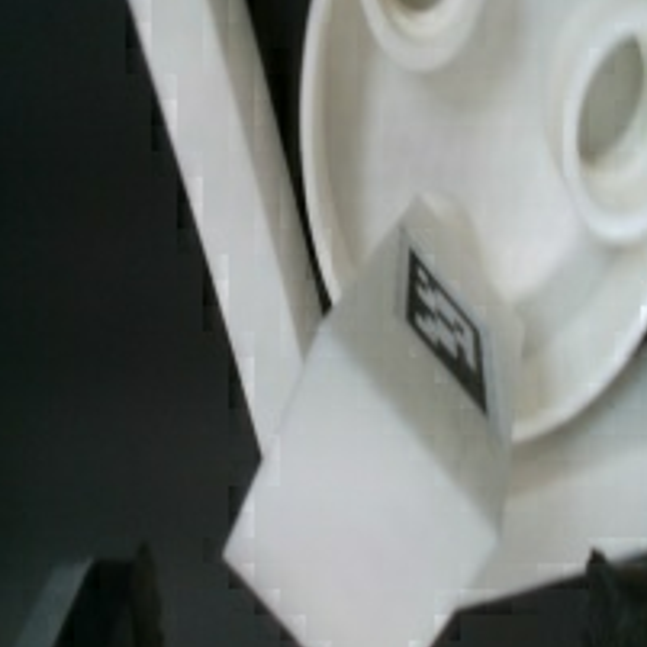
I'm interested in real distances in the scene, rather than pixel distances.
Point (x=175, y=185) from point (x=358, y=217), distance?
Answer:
6.6 cm
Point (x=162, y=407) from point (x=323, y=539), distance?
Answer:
13.0 cm
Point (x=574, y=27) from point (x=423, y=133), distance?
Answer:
4.4 cm
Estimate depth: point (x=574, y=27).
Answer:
13.8 cm
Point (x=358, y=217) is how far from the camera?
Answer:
16.3 cm
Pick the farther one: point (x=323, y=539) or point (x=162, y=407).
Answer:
point (x=162, y=407)
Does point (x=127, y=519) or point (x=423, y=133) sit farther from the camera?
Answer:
point (x=127, y=519)
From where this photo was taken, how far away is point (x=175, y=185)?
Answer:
17.9 cm
